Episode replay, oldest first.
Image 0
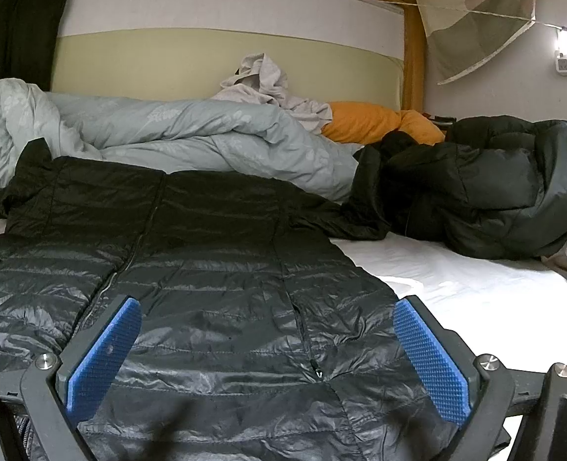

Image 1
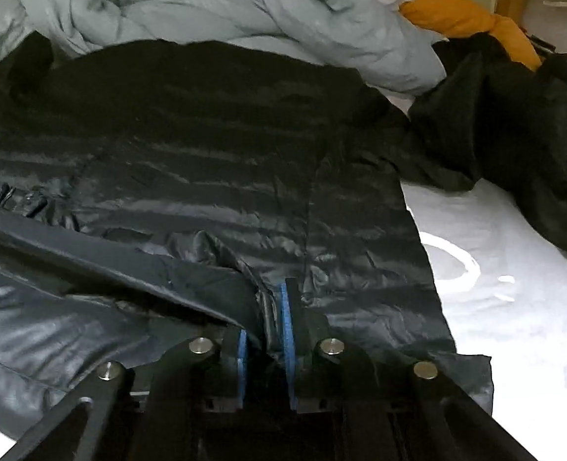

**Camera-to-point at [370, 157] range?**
~294 mm

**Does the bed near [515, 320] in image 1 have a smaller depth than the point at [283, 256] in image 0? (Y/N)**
Y

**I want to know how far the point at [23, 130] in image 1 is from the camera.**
~231 mm

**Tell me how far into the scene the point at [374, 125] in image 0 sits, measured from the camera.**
~931 mm

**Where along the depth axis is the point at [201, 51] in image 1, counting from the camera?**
~333 mm

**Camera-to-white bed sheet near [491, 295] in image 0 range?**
~297 mm

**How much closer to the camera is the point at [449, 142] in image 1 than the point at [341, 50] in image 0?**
708 mm

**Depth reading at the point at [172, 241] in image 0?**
~370 mm

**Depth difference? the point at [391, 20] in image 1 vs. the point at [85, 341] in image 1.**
~349 mm

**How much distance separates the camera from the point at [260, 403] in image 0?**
~150 mm

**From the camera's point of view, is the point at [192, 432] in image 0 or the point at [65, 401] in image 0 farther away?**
the point at [192, 432] in image 0

